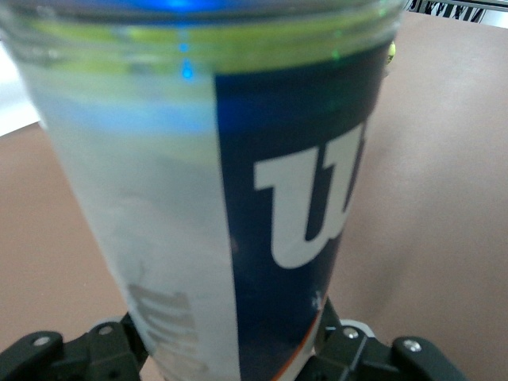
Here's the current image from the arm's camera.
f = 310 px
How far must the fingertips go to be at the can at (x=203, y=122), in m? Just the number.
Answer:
0.131
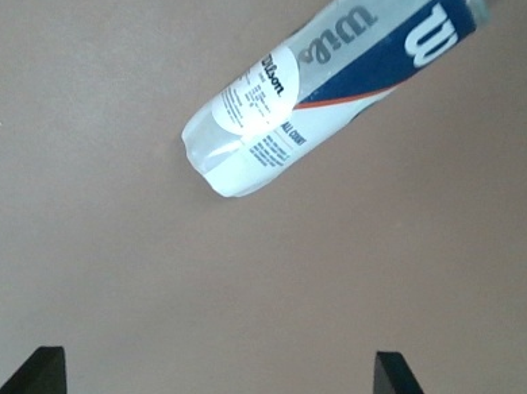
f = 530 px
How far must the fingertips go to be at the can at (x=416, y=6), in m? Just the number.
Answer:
0.255
